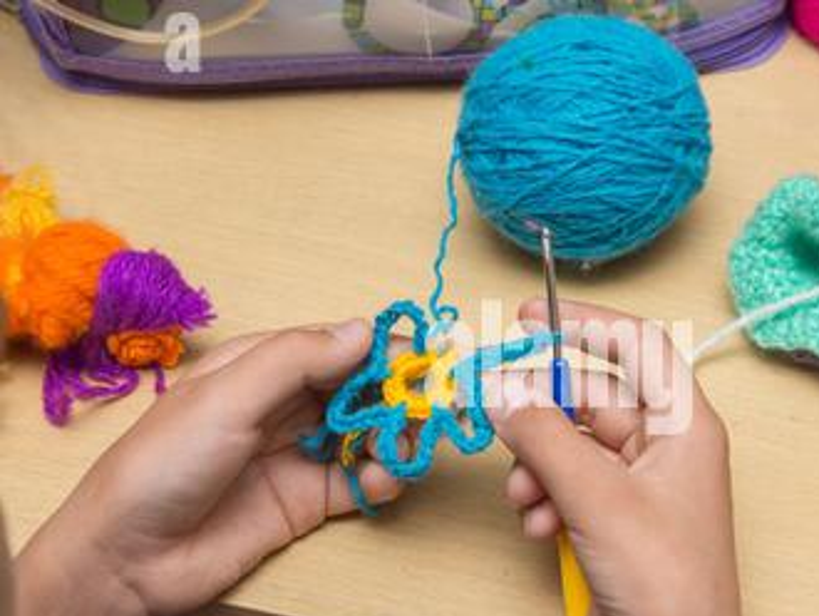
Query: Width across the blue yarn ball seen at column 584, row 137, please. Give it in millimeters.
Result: The estimated width of the blue yarn ball seen at column 584, row 137 is 85 millimetres.
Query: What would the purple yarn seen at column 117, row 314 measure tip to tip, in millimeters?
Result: A ruler laid along the purple yarn seen at column 117, row 314 would read about 66 millimetres.
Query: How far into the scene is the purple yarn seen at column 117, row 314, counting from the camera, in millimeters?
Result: The distance between the lens and the purple yarn seen at column 117, row 314 is 676 millimetres.
